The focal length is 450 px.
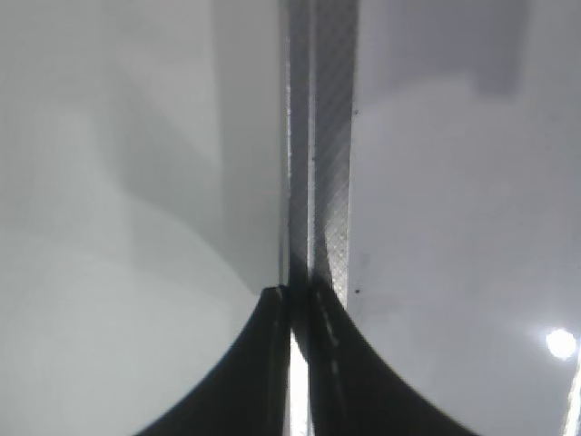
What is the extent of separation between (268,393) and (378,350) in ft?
0.21

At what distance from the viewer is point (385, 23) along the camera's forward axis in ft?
0.32

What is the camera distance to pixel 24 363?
12.2 cm

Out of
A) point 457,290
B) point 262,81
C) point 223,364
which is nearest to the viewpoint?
point 223,364

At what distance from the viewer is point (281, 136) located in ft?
0.35

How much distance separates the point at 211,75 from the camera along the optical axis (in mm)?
100

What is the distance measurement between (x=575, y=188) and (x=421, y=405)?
0.08m

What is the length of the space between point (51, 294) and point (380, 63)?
10.0cm

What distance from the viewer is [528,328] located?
13.0 cm

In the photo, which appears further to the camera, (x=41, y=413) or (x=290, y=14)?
(x=41, y=413)

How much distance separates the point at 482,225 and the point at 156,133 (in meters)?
0.09

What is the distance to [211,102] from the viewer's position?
0.336 ft

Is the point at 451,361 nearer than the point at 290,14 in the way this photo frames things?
No

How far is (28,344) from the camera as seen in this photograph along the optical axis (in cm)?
12.0

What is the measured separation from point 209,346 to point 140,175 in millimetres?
52

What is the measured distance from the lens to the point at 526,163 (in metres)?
0.11

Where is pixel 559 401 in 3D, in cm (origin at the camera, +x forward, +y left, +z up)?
(14.1, -8.5, -6.3)

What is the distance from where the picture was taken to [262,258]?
0.383ft

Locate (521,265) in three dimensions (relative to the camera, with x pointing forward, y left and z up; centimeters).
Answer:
(12.3, -6.3, -1.7)

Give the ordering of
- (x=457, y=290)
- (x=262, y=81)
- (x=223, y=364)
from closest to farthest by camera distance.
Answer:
1. (x=223, y=364)
2. (x=262, y=81)
3. (x=457, y=290)

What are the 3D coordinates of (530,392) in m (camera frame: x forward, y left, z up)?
(0.138, -0.074, -0.058)

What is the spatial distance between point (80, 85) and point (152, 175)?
0.03 metres
